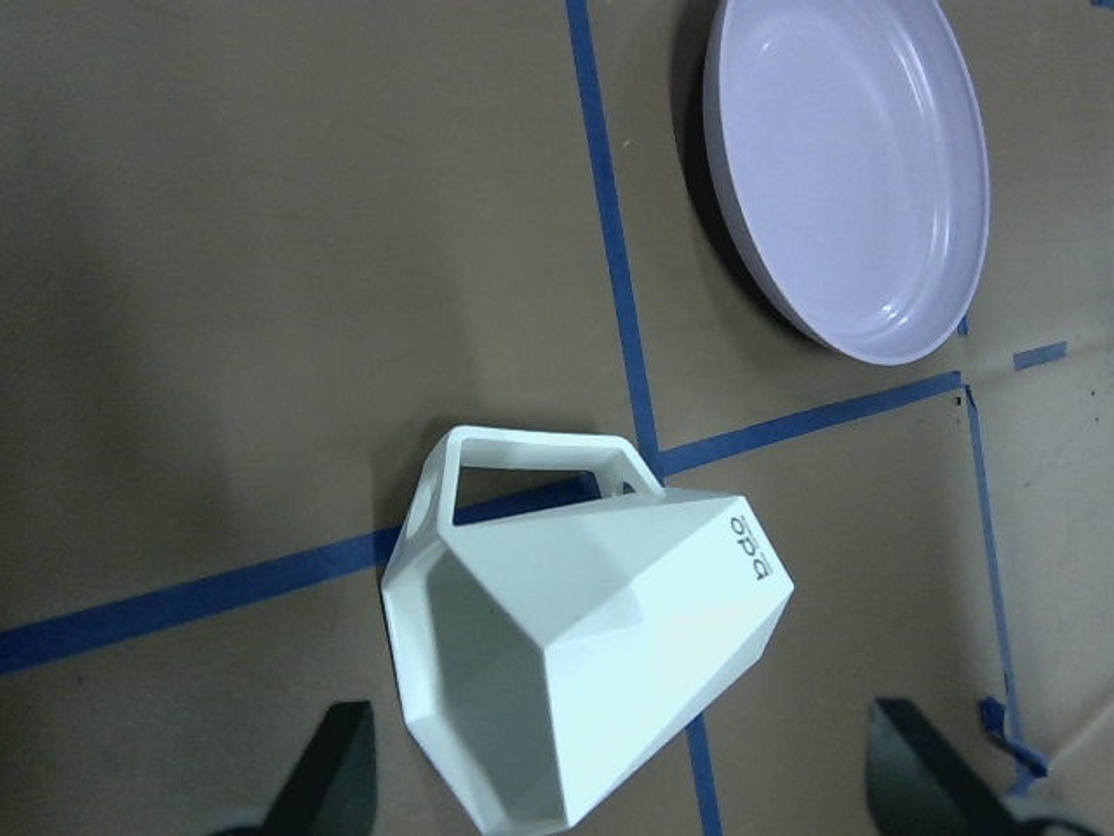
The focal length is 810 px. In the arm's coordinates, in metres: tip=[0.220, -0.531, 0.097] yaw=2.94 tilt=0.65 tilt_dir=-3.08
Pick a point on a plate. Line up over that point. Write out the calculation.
Plate: at (845, 126)
Going straight down, the gripper lands at: (527, 674)
Error right in the picture ≈ 0.224 m
Error up in the picture ≈ 0.208 m
Picture right, in the arm's axes = (cos(yaw), sin(yaw)) = (cos(2.94), sin(2.94)) = (-0.980, 0.200)
Picture up, in the arm's axes = (-sin(yaw), cos(yaw)) = (-0.200, -0.980)
Move = error right × picture right + error up × picture up = 0.224 × (-0.980, 0.200) + 0.208 × (-0.200, -0.980) = (-0.261, -0.159) m
New position = tip + move = (0.220, -0.531) + (-0.261, -0.159) = (-0.041, -0.690) m
Distance to move = √((-0.261)² + (-0.159)²) = 0.306 m
Lined up before moving (within 0.02 m)? 0.306 ≥ 0.02, so no
